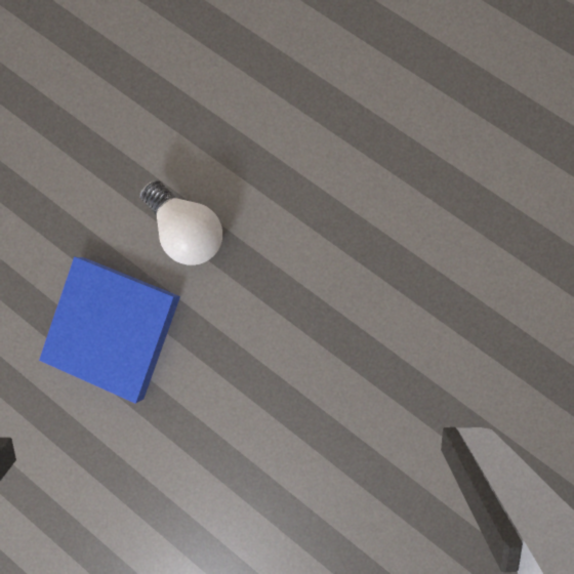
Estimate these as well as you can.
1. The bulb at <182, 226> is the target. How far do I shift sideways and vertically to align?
left: 30 millimeters / up: 15 millimeters
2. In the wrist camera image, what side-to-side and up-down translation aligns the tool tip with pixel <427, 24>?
right: 73 millimeters / up: 95 millimeters
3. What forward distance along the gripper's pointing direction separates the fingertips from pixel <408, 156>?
around 145 millimeters
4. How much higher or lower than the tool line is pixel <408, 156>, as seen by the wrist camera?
up: 41 millimeters
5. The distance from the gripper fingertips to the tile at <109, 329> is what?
around 159 millimeters
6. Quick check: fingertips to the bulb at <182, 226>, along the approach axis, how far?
around 128 millimeters
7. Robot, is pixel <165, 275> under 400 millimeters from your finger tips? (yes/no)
yes
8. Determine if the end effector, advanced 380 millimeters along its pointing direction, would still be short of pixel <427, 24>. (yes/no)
no
